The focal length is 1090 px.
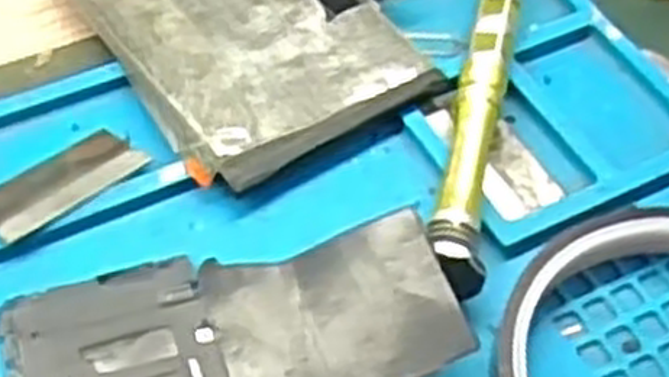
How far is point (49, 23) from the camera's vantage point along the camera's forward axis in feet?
0.932

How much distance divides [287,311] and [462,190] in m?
0.048

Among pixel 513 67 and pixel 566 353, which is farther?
pixel 513 67

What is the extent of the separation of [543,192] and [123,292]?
10.2 cm

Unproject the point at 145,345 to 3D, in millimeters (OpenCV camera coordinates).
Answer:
(-39, 32, 222)

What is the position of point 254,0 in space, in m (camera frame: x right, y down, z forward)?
(-0.020, -0.048, 0.276)

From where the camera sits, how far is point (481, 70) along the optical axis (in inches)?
10.42

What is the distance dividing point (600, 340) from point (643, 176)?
0.149 feet

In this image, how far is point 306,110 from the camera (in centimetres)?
25.4

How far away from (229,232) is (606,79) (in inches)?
4.31

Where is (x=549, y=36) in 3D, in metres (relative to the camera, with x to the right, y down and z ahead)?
(0.057, -0.040, 0.291)

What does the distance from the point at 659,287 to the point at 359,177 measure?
0.071 meters

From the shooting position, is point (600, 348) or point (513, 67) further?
point (513, 67)

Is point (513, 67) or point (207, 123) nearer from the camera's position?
point (207, 123)

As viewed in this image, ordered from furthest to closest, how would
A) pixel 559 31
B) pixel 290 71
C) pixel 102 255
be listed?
pixel 559 31
pixel 290 71
pixel 102 255

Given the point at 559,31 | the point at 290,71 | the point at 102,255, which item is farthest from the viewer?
the point at 559,31

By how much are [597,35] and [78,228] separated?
0.476 ft

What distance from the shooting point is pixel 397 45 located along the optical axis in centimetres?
27.2

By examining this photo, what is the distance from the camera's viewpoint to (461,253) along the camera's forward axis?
0.751 ft

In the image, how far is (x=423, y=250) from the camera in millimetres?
228

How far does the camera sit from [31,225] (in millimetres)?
234

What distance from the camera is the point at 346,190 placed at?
25.6 centimetres

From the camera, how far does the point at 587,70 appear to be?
0.287 metres
